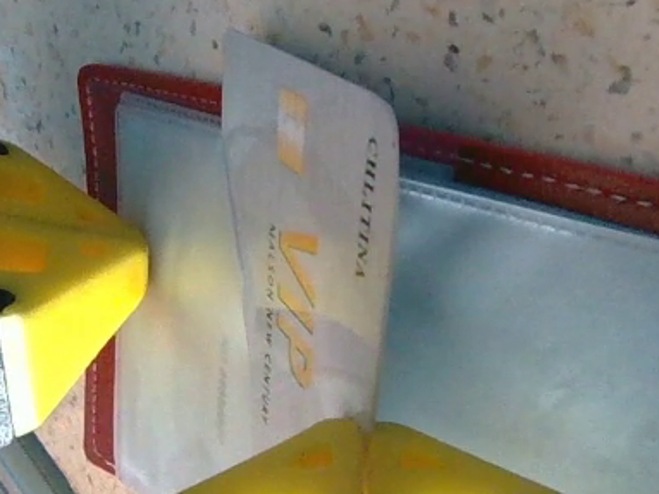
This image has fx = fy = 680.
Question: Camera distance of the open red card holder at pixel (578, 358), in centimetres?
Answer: About 8.3 centimetres from the camera.

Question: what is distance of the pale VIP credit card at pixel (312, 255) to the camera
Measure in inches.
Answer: Estimated at 3.8 inches.

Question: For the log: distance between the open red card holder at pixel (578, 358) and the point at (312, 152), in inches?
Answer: Roughly 1.7 inches in a straight line.

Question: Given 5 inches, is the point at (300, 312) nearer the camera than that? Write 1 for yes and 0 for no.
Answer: 1

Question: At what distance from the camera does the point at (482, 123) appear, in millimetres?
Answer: I'd estimate 94 millimetres.

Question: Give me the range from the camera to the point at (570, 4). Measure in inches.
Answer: 3.2 inches.

